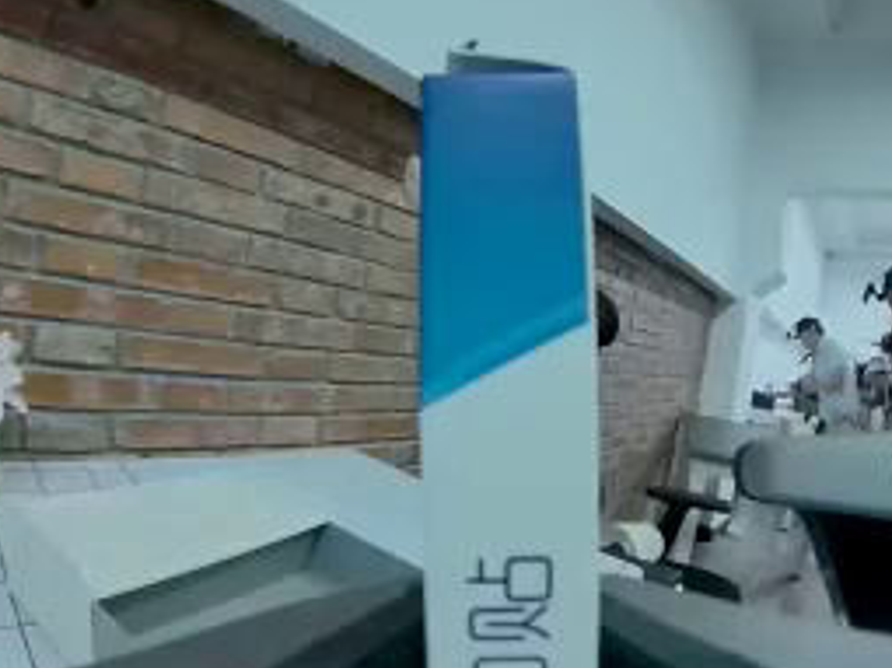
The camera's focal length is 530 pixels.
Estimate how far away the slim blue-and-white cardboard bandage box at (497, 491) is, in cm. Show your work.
True size: about 2.7 cm
Edge pixels: (425, 491), (596, 491)
Size in the image = 596 - 425 = 171 px
Distance = focal length * true size / size in the image = 530 * 2.7 / 171 = 8.4 cm
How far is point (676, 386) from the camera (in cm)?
249.7
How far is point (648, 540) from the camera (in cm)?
127.4
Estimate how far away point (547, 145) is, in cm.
8.4
